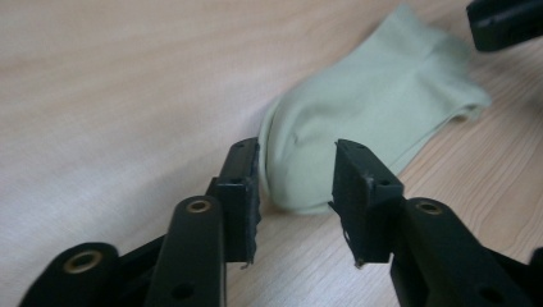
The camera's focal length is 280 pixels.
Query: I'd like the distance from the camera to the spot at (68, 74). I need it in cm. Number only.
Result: 14.4
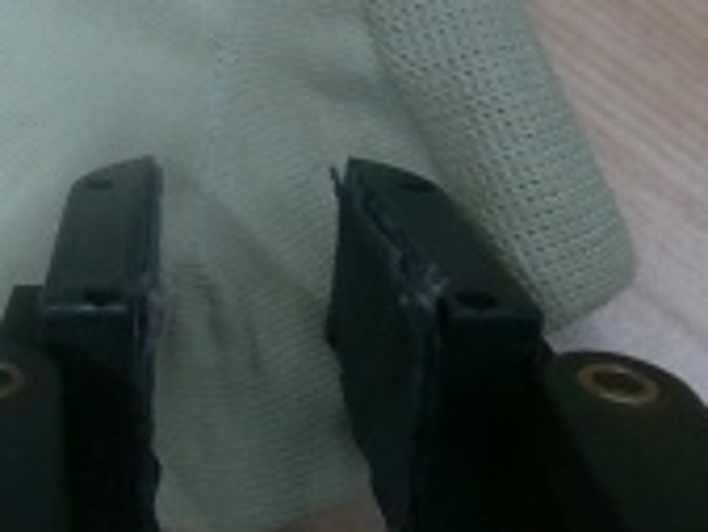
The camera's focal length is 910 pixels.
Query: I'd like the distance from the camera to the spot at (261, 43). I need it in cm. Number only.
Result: 9.6
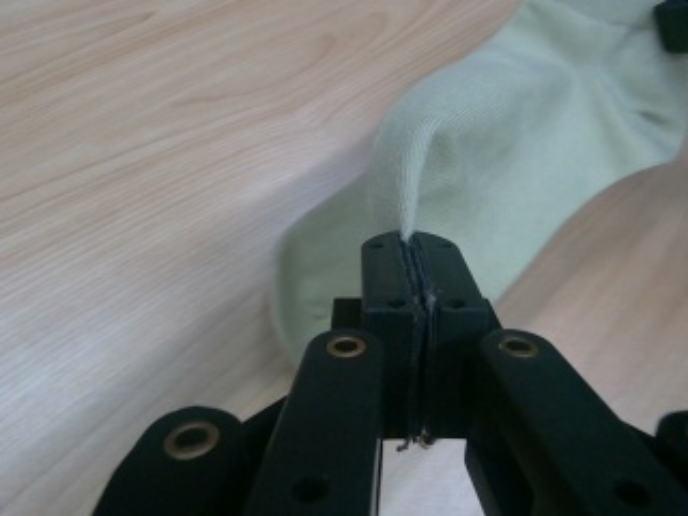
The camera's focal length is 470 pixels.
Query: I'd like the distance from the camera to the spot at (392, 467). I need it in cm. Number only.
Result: 17.3
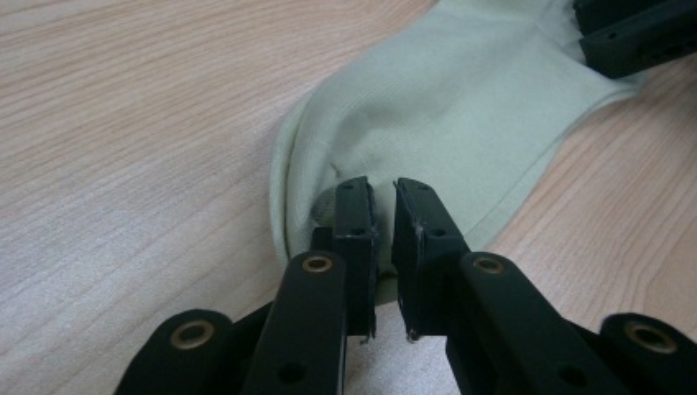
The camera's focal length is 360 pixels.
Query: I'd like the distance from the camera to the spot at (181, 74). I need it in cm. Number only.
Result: 12.1
